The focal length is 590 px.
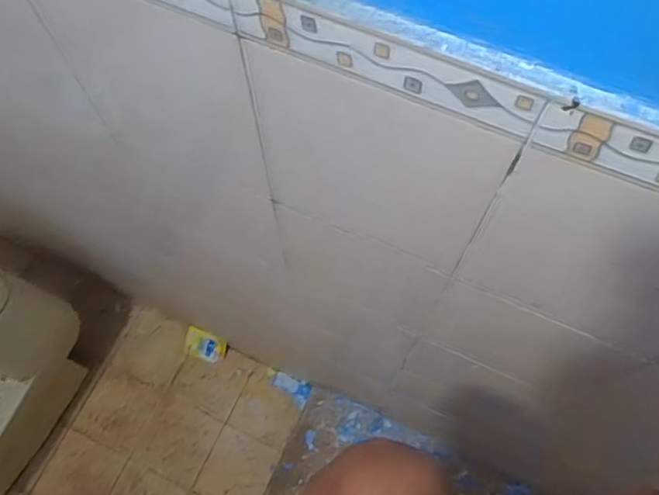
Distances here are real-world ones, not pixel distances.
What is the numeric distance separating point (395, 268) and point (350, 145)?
0.390 m

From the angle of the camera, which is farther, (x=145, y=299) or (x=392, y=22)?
(x=145, y=299)

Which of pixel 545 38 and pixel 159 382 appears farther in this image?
pixel 159 382

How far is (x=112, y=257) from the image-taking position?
1797 mm

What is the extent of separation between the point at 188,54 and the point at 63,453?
3.783 ft

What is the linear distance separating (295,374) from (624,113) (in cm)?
155.6

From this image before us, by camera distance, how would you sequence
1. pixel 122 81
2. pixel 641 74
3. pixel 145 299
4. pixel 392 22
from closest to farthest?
pixel 641 74 → pixel 392 22 → pixel 122 81 → pixel 145 299

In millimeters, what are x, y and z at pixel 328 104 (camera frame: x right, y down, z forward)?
(-3, -417, 1735)

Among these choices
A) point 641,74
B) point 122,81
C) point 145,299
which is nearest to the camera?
point 641,74

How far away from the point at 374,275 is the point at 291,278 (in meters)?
0.262

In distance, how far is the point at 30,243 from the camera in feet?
5.747

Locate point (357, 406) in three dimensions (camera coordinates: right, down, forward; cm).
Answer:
(7.8, 43.9, 164.9)

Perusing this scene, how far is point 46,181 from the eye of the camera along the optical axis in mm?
1674

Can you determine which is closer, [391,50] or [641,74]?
[641,74]

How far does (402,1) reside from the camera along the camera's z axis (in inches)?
12.90

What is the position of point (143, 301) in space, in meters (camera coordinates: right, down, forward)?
(-0.569, 0.165, 1.816)

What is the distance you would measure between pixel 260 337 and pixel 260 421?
245mm

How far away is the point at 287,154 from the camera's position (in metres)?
1.805

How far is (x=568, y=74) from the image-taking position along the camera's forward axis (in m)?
0.313

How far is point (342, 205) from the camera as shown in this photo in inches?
71.23

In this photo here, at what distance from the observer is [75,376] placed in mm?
1698

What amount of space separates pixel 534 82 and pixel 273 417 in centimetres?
156.4

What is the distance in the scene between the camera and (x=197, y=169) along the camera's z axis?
1828 mm
